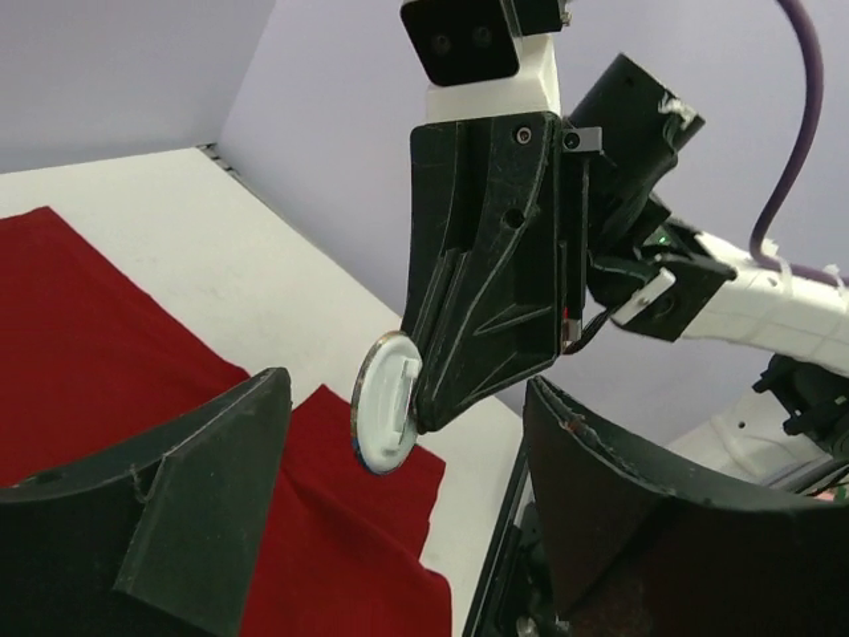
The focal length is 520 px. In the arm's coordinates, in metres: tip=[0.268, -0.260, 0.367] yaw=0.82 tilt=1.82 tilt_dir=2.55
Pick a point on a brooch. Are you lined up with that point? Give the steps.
Brooch: at (385, 425)
Spot straight below the gripper: (388, 404)
Offset right in the picture ≈ 0.003 m
Offset up in the picture ≈ -0.002 m
Picture right, in the arm's axes = (cos(yaw), sin(yaw)) = (cos(0.82), sin(0.82)) = (0.682, 0.731)
Picture up, in the arm's axes = (-sin(yaw), cos(yaw)) = (-0.731, 0.682)
Move = offset right × picture right + offset up × picture up = 0.003 × (0.682, 0.731) + (-0.002) × (-0.731, 0.682) = (0.004, 0.001) m
Target = tip + move = (0.268, -0.260) + (0.004, 0.001) = (0.272, -0.259) m
Length of the move = √(0.004² + 0.001²) = 0.004 m
Lined up (within 0.02 m)? 0.004 < 0.02, so yes
